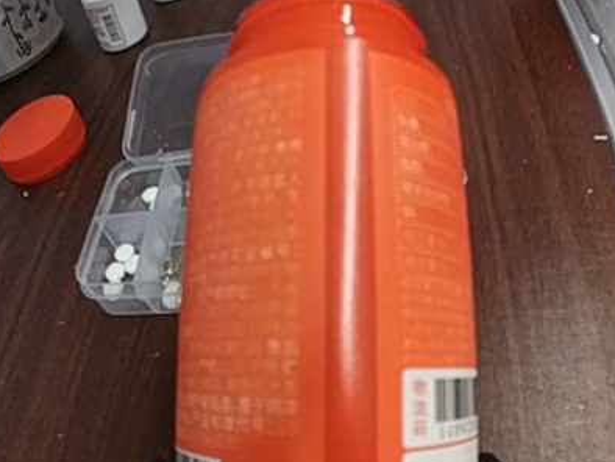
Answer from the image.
Query: distance camera the spot at (283, 434)
Result: about 66 millimeters
Query: Estimate the distance between the camera and the spot at (127, 430).
Result: about 157 millimeters
Query: I'm trying to figure out if the spot at (408, 389) or the spot at (512, 375) is closer to the camera. Which?
Result: the spot at (408, 389)
Query: Distance, the spot at (111, 63) to the spot at (542, 436)?
Result: about 306 millimeters
Query: how far between the spot at (283, 434) and the spot at (408, 389)
Result: about 18 millimeters
Query: How far off is the spot at (542, 436) from whoever took this picture?
Result: about 133 millimeters
